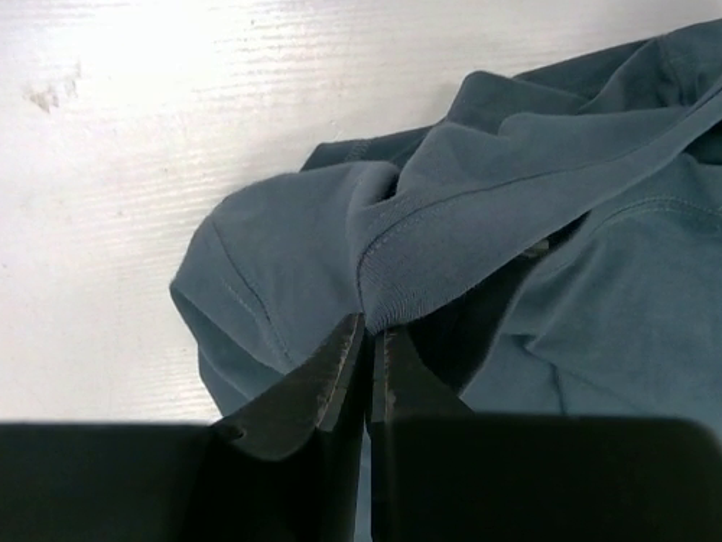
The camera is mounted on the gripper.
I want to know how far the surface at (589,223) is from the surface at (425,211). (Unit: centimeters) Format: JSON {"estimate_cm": 8.6}
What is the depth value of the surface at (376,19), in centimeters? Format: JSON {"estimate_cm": 26.7}
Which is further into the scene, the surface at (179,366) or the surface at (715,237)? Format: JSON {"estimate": "surface at (179,366)"}
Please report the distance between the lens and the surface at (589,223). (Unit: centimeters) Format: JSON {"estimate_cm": 20.8}
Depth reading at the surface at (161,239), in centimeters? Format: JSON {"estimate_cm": 28.2}
